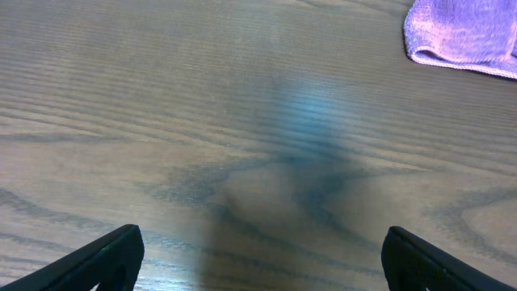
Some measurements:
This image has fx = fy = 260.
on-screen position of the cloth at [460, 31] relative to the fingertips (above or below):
Above
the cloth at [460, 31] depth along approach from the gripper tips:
21 centimeters
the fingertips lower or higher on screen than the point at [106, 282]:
Higher
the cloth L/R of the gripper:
Right
